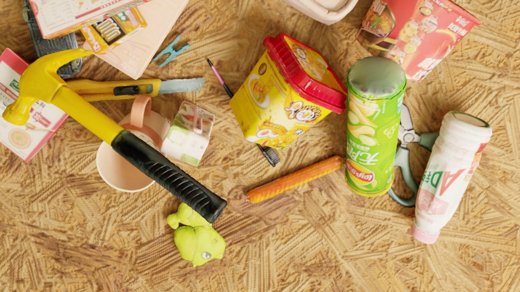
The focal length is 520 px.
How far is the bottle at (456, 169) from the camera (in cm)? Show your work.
Edge pixels: (472, 115), (420, 242)
Real span ≈ 19.9 cm
Span in the image = √((472 − 420)² + (242 − 115)²) = 137 px
Distance from the camera = focal length × real span ÷ span in the image = 520 × 19.9 ÷ 137 = 75.5 cm
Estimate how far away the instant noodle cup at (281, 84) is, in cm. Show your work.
Edge pixels: (235, 118), (328, 62)
Real span ≈ 14.4 cm
Span in the image = √((328 − 235)² + (118 − 62)²) = 109 px
Distance from the camera = focal length × real span ÷ span in the image = 520 × 14.4 ÷ 109 = 68.7 cm
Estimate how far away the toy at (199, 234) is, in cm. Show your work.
Edge pixels: (173, 213), (220, 259)
Real span ≈ 9.9 cm
Span in the image = √((220 − 173)² + (259 − 213)²) = 66 px
Distance from the camera = focal length × real span ÷ span in the image = 520 × 9.9 ÷ 66 = 78.0 cm
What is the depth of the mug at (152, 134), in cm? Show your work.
Edge pixels: (145, 96), (119, 191)
Real span ≈ 13.2 cm
Span in the image = √((145 − 119)² + (191 − 96)²) = 98 px
Distance from the camera = focal length × real span ÷ span in the image = 520 × 13.2 ÷ 98 = 70.0 cm
